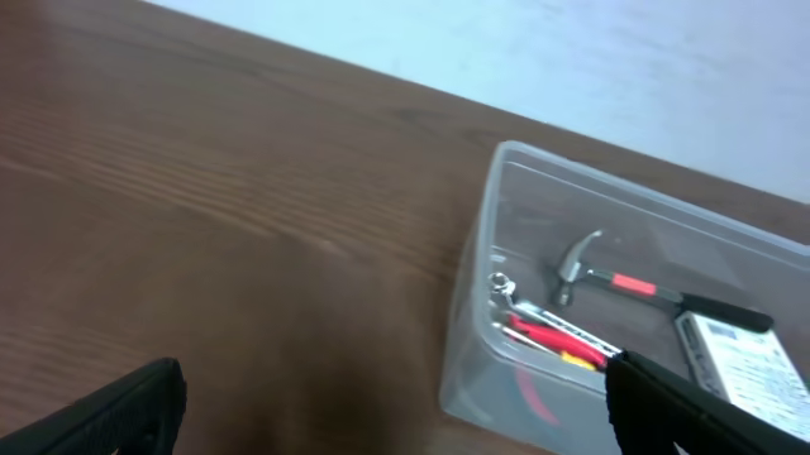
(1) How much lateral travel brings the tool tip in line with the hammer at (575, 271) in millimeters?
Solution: Right by 135 mm
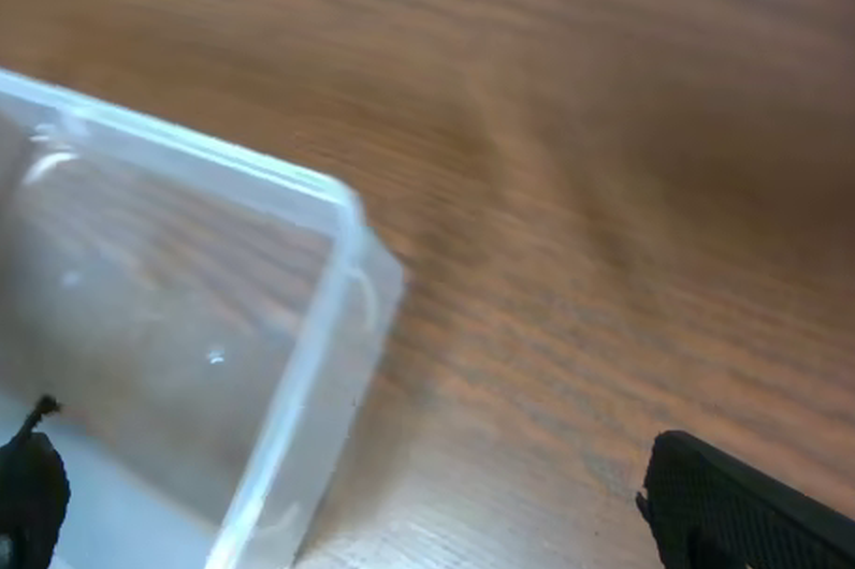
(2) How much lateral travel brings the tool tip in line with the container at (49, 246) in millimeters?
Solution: Left by 194 mm
